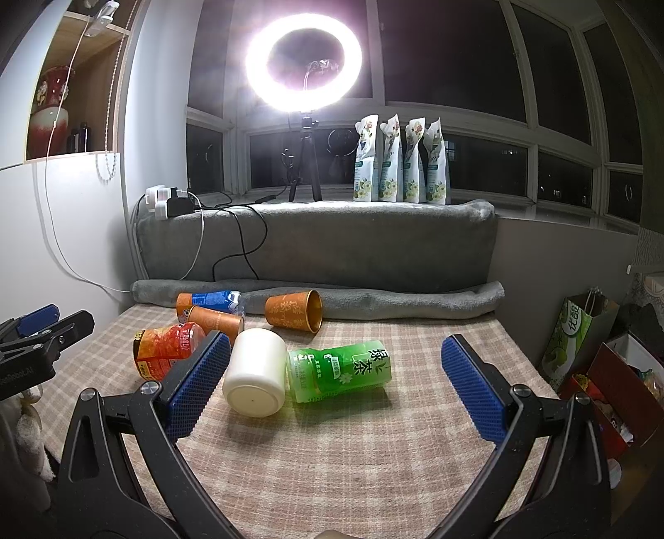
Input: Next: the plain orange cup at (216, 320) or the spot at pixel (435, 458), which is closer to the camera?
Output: The spot at pixel (435, 458)
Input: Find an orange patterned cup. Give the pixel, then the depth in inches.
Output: (295, 311), 15.8 in
